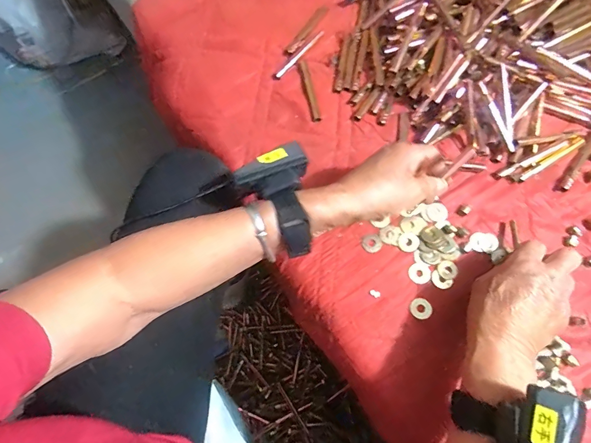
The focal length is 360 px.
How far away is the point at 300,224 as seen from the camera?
302mm

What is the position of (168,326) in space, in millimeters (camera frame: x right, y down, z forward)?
(-146, 121, 414)

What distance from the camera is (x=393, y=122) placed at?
44.2 cm

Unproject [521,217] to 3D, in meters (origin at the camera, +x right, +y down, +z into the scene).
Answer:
(0.256, -0.005, 0.406)

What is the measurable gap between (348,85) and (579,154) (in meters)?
0.282

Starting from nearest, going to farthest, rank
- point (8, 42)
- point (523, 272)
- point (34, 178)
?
point (523, 272) < point (8, 42) < point (34, 178)

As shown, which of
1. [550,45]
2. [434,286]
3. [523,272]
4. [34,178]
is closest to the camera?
[523,272]

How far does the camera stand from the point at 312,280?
395mm

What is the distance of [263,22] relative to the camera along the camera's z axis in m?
0.485

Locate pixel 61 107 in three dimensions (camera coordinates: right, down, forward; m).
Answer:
(-0.655, -0.318, 1.006)

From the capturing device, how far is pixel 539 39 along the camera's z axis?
0.432 meters

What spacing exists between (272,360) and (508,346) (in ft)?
1.630

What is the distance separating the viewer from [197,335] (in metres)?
0.427

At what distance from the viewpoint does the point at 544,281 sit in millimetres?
318

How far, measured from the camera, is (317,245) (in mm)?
407

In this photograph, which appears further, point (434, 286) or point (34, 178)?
point (34, 178)

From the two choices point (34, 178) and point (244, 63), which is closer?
point (244, 63)

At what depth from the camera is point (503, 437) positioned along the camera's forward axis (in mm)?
251

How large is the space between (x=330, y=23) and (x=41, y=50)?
843 mm

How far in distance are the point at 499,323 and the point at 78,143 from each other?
44.88 inches

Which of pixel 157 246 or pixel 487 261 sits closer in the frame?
pixel 157 246

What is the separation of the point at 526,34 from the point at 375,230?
0.303 meters

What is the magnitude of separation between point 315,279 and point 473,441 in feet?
0.642
